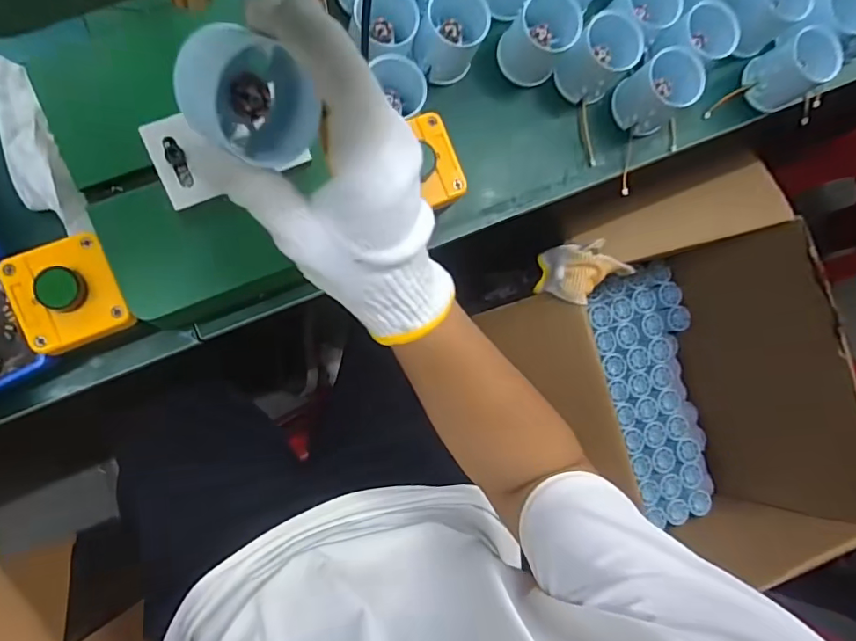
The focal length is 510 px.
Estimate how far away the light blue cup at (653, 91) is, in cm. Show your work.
Endpoints: (615, 124), (701, 58)
Physical span ≈ 9.6 cm
Span in pixels = √((701 - 615)² + (124 - 58)²) = 108 px
Distance = focal length × physical span / span in pixels = 510 × 9.6 / 108 = 45.3 cm
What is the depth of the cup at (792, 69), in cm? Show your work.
Endpoints: (746, 102), (838, 36)
Physical span ≈ 10.5 cm
Span in pixels = √((838 - 746)² + (102 - 36)²) = 113 px
Distance = focal length × physical span / span in pixels = 510 × 10.5 / 113 = 47.4 cm
